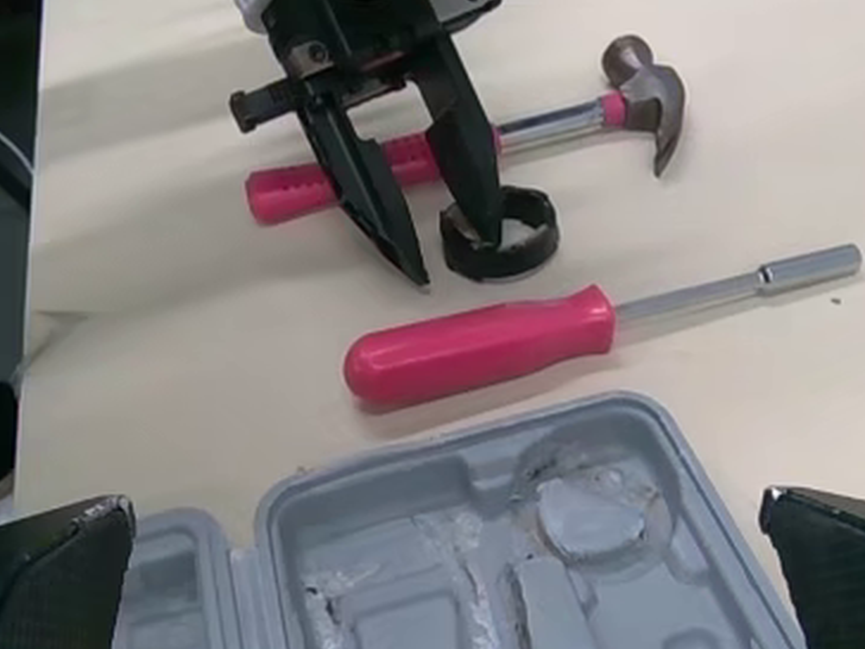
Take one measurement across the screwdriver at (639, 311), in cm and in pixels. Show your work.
Actual size ~ 18.0 cm
Edge pixels: (345, 379), (861, 260)
Size in pixels = sqrt((861 - 345)**2 + (379 - 260)**2) = 530 px
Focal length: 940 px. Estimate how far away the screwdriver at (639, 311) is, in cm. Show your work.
Distance from the camera = focal length * actual size / size in pixels = 940 * 18.0 / 530 = 31.9 cm
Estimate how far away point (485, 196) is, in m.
0.33
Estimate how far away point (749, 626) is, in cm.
22.8
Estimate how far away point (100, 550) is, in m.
0.09
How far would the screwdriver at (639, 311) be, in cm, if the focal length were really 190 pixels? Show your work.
Distance from the camera = focal length * actual size / size in pixels = 190 * 18.0 / 530 = 6.5 cm
